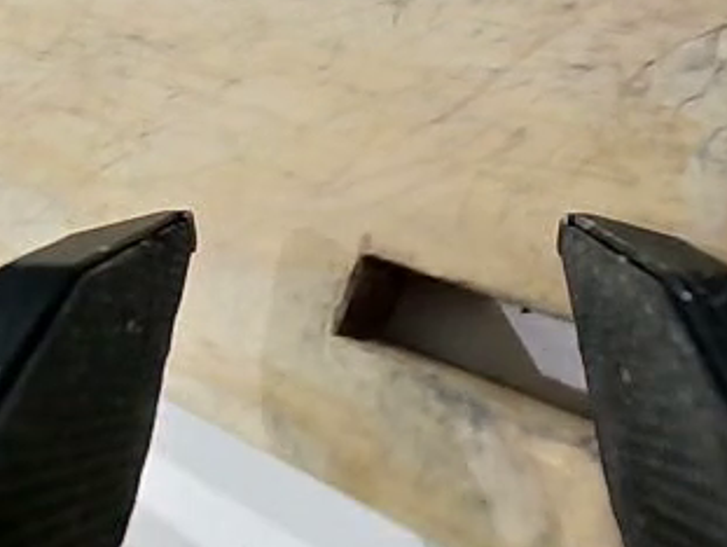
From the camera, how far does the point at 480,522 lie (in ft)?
0.304

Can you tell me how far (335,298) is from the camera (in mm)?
108

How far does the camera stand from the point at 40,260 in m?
0.075

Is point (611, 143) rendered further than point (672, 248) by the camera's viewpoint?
Yes

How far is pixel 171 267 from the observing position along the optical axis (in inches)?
3.76

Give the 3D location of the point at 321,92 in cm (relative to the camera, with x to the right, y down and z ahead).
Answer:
(-0.7, -3.1, 12.0)

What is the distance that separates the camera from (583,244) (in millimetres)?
88

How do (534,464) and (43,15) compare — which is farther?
(43,15)

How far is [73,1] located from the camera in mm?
151

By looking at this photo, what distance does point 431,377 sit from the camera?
3.93 inches

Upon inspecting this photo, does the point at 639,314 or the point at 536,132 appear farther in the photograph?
the point at 536,132

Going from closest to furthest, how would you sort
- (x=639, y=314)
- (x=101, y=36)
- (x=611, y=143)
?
(x=639, y=314), (x=611, y=143), (x=101, y=36)

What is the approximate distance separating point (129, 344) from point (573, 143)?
0.066 metres

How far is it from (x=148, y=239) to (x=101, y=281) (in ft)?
0.048

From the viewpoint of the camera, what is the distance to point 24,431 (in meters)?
0.063

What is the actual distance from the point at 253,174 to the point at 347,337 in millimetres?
34

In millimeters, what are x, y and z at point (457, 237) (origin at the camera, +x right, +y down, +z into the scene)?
(14, -5, 104)

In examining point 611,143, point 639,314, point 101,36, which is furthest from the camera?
point 101,36

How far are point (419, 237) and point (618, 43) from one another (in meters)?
0.042

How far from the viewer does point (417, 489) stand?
0.096 meters

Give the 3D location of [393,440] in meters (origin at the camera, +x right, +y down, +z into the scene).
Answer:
(0.004, 0.023, 0.099)

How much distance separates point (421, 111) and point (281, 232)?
3.0 cm

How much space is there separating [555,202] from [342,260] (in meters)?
0.033
